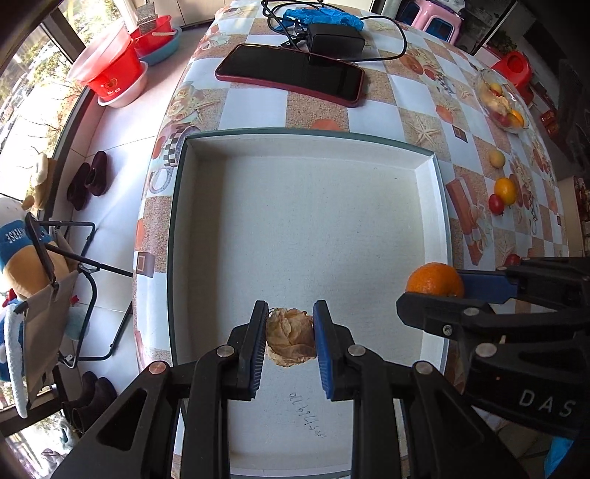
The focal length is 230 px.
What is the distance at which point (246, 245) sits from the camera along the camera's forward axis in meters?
0.17

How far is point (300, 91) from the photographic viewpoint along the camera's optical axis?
0.18m

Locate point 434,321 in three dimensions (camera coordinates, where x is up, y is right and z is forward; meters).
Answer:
(-0.029, 0.061, 0.077)

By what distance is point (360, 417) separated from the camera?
48 millimetres

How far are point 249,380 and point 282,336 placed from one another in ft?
0.13

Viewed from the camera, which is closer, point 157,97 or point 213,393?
point 213,393

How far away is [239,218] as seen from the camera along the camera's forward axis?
0.547 ft

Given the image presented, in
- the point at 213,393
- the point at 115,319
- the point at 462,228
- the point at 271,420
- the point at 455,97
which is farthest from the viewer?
the point at 115,319

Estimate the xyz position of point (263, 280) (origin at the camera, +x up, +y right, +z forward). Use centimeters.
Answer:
(-2.1, -1.9, 16.3)

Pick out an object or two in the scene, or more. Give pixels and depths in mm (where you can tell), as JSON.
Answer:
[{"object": "phone", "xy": [291, 72], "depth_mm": 181}, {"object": "papery husk fruit", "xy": [291, 341], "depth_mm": 103}, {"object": "chair", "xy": [48, 325]}, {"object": "shallow white tray", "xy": [431, 162], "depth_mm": 155}]

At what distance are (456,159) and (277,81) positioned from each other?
210 mm

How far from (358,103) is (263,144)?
4.70 inches

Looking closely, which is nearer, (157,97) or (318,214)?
(318,214)

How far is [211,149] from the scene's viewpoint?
156mm

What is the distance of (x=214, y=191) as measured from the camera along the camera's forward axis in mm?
168

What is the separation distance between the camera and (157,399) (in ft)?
0.16

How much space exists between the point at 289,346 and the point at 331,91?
222 mm

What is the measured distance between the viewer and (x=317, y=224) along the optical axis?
0.17 meters
